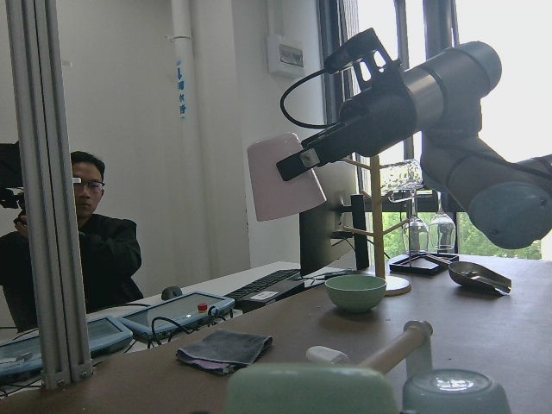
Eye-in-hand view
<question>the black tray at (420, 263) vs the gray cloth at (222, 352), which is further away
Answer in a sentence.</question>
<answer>The black tray is further away.</answer>
